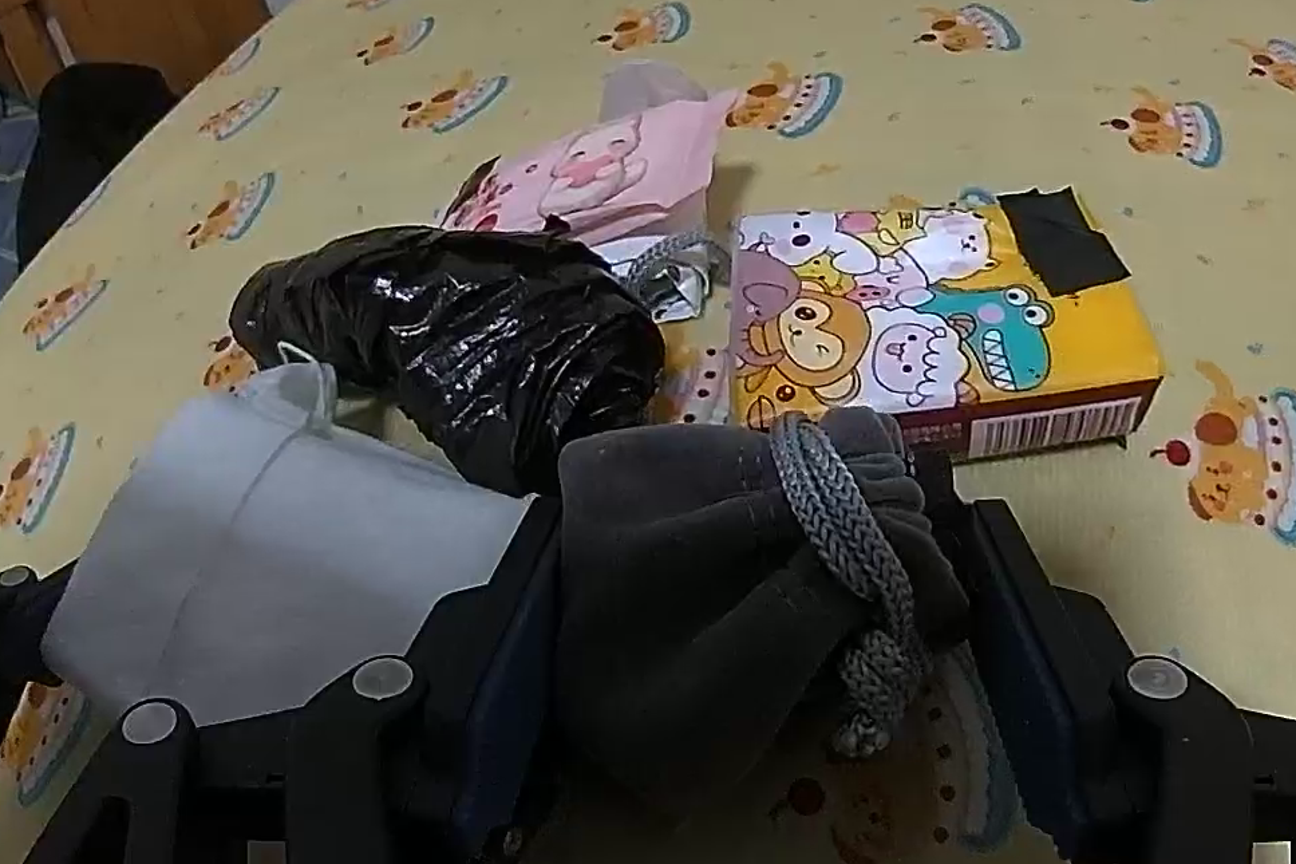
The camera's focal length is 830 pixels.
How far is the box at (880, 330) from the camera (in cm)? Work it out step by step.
Actual size: about 7.3 cm
Edge pixels: (731, 330), (1149, 330)
Size in pixels = 1149 - 731 = 418 px
Distance = focal length * actual size / size in pixels = 830 * 7.3 / 418 = 14.5 cm
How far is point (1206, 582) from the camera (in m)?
0.12
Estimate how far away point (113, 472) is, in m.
0.16
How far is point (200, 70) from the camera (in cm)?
74.6
